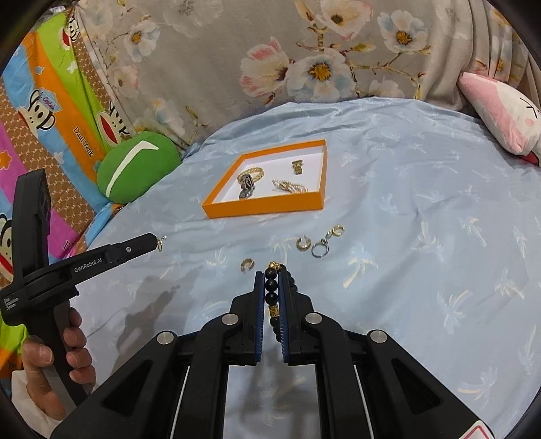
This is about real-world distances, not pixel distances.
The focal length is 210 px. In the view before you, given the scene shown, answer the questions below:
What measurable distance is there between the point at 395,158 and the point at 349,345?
0.39m

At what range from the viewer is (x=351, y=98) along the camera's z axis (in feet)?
1.86

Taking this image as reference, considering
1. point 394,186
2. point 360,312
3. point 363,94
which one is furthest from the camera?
point 363,94

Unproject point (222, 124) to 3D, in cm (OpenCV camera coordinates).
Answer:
(-18.2, -38.1, 69.6)

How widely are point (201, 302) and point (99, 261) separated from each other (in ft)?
0.47

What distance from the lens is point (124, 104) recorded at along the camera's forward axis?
1.981 ft

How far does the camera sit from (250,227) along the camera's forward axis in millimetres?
314

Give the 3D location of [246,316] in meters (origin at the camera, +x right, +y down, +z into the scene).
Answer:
(-0.011, 0.038, 0.082)

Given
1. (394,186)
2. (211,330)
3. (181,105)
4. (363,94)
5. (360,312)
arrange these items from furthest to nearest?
(181,105), (363,94), (394,186), (360,312), (211,330)

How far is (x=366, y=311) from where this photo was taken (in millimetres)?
167

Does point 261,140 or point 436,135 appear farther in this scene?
point 261,140

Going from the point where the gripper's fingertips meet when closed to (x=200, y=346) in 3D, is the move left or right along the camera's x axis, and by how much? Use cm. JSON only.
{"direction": "left", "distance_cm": 2.6}

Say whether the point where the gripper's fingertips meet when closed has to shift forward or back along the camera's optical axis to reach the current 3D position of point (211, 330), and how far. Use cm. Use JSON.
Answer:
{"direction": "back", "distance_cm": 5.9}

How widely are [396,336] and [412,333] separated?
1.5 cm

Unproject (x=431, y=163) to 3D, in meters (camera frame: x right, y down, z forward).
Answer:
(0.301, -0.120, 0.298)

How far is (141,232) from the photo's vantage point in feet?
1.41

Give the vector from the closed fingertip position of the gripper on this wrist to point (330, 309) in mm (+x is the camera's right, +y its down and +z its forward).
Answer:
(54, 41, 52)

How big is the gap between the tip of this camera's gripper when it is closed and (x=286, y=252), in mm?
127

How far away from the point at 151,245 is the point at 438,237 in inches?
12.51

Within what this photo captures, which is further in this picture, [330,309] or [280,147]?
[280,147]

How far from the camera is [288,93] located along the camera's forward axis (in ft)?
1.92

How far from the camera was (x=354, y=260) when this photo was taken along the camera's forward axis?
21.4cm

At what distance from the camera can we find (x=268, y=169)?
0.45m

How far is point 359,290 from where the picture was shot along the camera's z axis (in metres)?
0.18

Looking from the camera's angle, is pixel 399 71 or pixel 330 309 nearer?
pixel 330 309

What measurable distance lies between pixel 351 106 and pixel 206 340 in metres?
0.66

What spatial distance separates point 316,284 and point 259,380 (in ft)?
0.37
